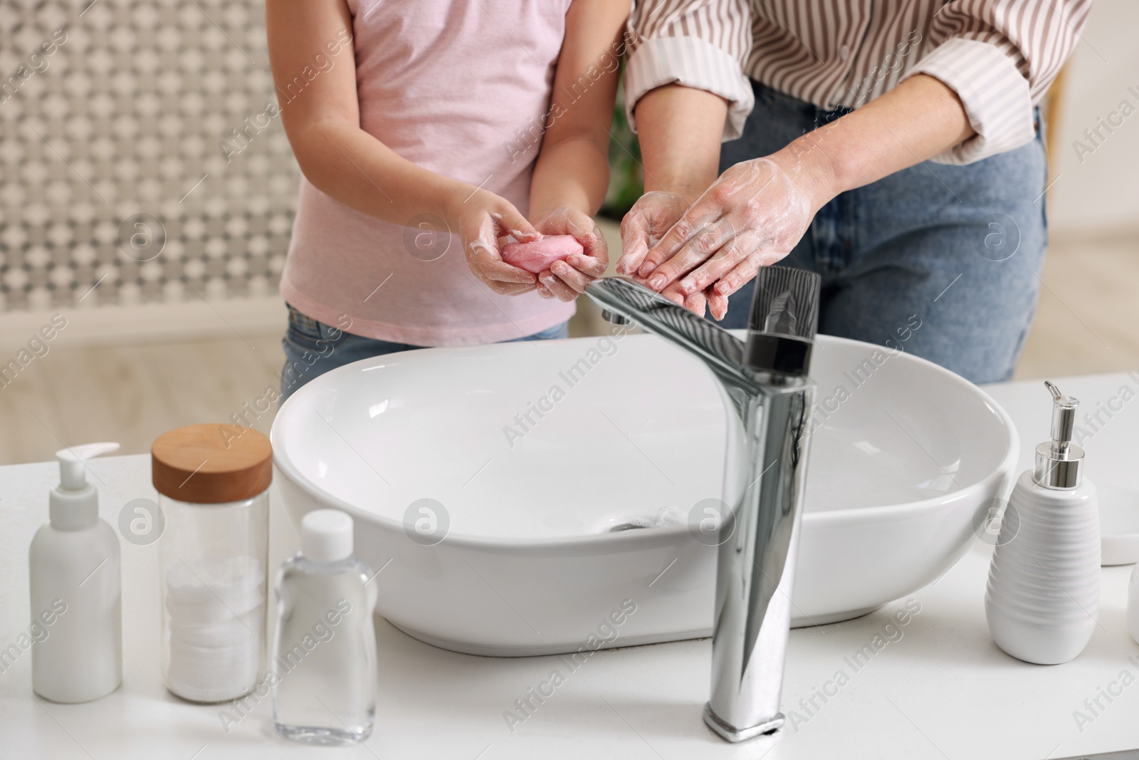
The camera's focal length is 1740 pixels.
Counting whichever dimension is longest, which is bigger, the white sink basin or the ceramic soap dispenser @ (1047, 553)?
The white sink basin
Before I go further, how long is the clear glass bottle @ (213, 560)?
167 millimetres
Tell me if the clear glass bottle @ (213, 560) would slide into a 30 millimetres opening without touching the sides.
No
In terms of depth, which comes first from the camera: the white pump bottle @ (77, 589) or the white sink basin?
The white pump bottle
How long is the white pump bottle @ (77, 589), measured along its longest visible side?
153 millimetres
